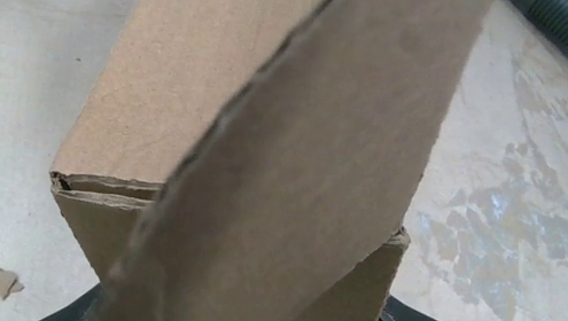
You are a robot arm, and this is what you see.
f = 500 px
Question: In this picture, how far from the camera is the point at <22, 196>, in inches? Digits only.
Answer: 10.8

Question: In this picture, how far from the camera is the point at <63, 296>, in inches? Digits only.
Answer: 10.0

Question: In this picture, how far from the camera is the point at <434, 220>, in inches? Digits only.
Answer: 14.1

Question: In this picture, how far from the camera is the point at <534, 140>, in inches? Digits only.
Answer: 17.2

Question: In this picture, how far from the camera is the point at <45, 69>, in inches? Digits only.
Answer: 12.7

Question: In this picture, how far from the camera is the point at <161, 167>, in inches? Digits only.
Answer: 3.4

